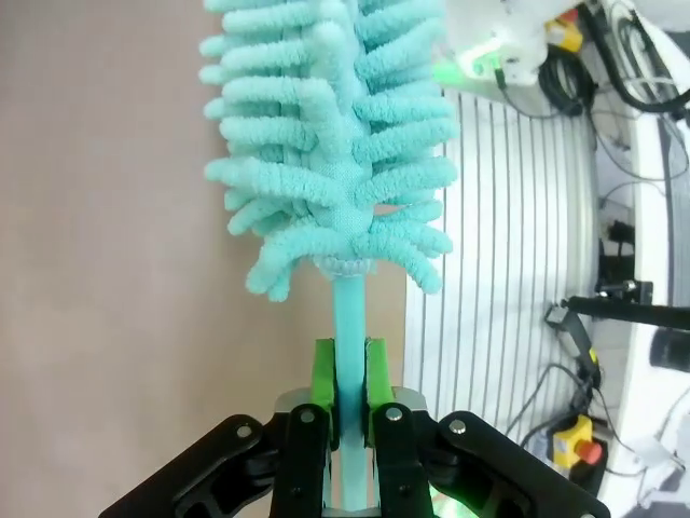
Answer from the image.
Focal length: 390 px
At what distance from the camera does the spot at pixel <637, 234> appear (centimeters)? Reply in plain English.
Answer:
I'd say 56.3 centimeters.
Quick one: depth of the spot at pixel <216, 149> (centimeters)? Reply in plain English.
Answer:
It's roughly 27.8 centimeters from the lens.
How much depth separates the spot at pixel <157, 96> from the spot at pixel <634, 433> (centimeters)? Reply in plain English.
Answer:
The spot at pixel <634, 433> sits 31.7 centimeters further back.
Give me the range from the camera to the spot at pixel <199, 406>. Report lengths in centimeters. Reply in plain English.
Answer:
It's 28.0 centimeters away.
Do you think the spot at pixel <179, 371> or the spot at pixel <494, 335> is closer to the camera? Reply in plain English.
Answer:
Should be the spot at pixel <179, 371>.
